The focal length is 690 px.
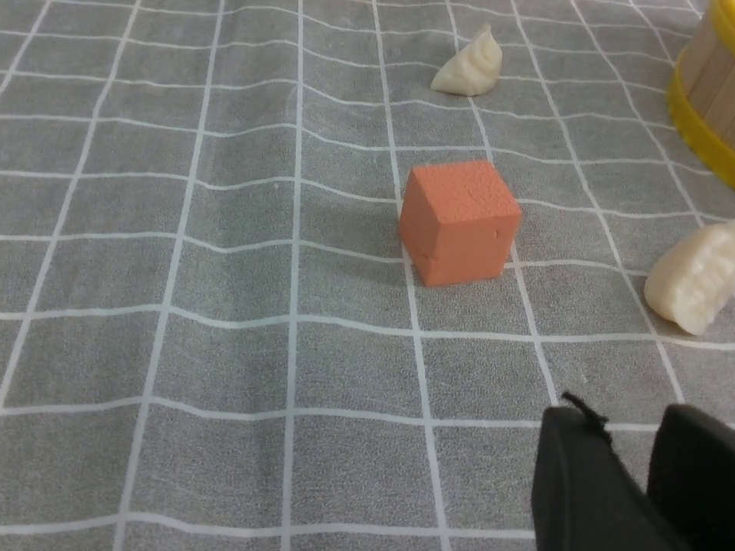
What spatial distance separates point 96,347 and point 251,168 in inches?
4.52

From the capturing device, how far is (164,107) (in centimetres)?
34.4

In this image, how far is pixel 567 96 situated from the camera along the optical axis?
0.41 meters

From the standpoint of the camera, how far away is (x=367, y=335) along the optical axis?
26.1 cm

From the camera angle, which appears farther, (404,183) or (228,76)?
(228,76)

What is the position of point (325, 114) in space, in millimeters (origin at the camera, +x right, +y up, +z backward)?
(-22, 83, -357)

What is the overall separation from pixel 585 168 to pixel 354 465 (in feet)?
0.70

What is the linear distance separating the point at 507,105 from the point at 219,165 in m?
0.17

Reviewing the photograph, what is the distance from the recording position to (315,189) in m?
0.31

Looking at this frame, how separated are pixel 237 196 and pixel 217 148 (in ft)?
0.12

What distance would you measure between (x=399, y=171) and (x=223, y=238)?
0.317ft

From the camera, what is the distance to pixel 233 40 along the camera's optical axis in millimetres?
394

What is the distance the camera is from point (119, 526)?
0.20 meters

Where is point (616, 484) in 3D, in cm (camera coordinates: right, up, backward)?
(3.3, -2.8, -9.2)

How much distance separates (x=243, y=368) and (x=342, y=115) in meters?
0.17

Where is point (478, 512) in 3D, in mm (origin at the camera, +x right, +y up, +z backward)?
(35, -75, -220)

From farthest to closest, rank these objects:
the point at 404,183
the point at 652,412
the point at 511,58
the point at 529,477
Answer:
the point at 511,58 > the point at 404,183 > the point at 652,412 > the point at 529,477

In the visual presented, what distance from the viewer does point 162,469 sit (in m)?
0.21

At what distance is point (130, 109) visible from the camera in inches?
13.38

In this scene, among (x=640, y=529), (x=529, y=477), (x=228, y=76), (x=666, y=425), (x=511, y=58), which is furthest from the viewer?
(x=511, y=58)

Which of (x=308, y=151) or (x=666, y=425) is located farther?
(x=308, y=151)

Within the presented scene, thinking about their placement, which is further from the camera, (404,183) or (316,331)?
(404,183)

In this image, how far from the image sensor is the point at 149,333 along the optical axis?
247 mm
